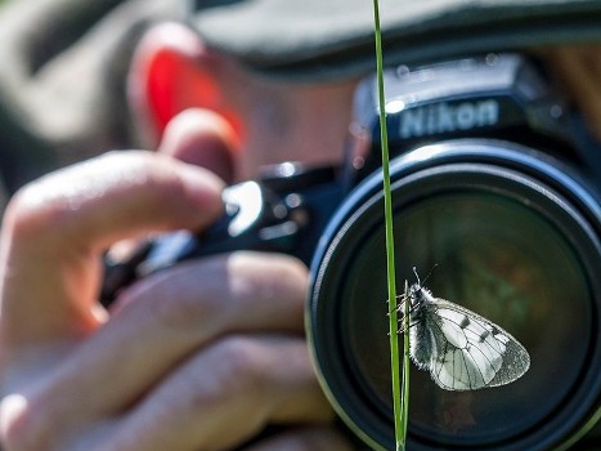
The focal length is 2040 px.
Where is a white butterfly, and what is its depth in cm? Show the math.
Pixel: (461, 344)
Edges: (409, 313), (517, 378)
Span in pixels = √((517 - 409)² + (378 - 313)²) = 126 px
Actual span ≈ 2.5 cm
Distance = focal length × actual span / span in pixels = 2040 × 2.5 / 126 = 40.5 cm
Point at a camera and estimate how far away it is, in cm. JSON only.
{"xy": [494, 260], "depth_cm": 48.9}
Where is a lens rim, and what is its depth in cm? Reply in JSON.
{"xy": [536, 195], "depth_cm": 48.7}
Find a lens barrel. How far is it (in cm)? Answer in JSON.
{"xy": [496, 273], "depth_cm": 48.6}
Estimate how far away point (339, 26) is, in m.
0.672
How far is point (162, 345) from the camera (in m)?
0.602
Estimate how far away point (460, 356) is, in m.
0.397
